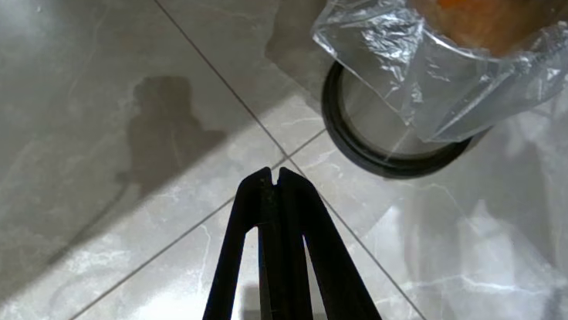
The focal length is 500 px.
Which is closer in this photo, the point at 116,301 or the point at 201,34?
the point at 116,301

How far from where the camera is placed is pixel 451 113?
501mm

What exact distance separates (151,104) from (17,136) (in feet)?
0.69

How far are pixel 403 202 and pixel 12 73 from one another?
632 mm

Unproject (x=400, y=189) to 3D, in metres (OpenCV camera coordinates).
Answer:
(0.167, 0.045, 0.750)

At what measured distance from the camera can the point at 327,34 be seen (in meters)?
0.49

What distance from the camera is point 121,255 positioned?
26.75 inches

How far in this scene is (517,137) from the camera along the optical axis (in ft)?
2.61

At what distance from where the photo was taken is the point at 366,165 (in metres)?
0.75

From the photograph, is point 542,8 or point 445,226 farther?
point 445,226

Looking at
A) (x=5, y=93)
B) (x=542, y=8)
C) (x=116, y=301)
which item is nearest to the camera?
(x=542, y=8)

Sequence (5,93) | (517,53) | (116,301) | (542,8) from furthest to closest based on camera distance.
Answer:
(5,93) > (116,301) > (542,8) > (517,53)

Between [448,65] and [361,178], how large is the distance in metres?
0.30

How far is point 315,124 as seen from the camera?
0.78 m

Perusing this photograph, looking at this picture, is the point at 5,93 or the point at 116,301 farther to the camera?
the point at 5,93

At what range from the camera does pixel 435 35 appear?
464mm

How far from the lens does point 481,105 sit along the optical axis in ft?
1.64

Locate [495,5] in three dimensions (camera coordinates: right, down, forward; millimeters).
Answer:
(248, -181, 644)

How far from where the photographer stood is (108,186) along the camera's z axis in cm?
71.3

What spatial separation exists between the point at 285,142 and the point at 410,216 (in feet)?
0.69

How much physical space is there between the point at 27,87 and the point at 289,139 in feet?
1.36

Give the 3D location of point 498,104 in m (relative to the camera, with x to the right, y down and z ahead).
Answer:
(0.202, -0.050, 0.504)

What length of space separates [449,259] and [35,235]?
59.1 cm
